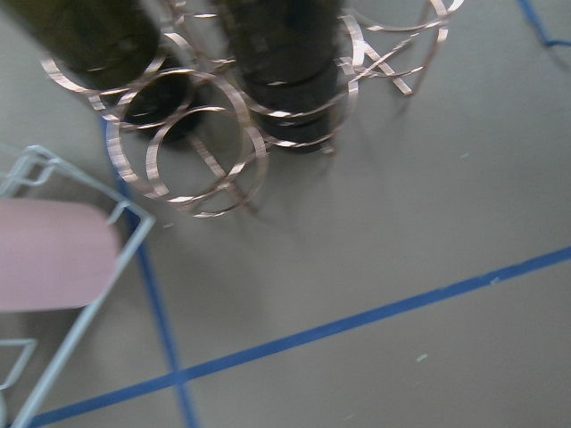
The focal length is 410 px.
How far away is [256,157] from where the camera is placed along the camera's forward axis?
1.217 feet

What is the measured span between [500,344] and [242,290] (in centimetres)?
21.5

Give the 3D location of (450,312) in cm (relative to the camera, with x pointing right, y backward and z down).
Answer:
(13.4, -33.8, 7.8)

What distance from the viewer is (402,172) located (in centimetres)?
36.2

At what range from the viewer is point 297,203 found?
1.196ft

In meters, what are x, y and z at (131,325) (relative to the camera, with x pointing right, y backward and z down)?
(-0.133, -0.357, 0.094)

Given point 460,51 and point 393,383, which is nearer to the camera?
point 393,383

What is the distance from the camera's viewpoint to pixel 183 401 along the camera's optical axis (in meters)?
0.344

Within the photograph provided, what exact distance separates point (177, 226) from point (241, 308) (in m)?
0.093

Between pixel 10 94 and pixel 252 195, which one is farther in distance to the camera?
pixel 10 94

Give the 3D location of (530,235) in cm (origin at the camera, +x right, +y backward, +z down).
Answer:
(20.3, -34.5, 1.6)

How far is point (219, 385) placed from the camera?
1.125ft

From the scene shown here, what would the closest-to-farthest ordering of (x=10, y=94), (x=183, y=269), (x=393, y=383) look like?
(x=393, y=383)
(x=183, y=269)
(x=10, y=94)

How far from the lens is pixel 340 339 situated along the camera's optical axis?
0.340m

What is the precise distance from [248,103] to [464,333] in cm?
24.7

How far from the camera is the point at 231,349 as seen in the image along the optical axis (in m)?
0.349

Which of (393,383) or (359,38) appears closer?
(393,383)

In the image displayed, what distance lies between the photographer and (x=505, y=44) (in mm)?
372

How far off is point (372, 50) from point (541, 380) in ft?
1.025

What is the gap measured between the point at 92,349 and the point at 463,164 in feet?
1.176

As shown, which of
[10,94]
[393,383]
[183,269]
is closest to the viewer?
[393,383]

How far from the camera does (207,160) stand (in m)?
0.378

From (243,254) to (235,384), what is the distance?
0.107 metres
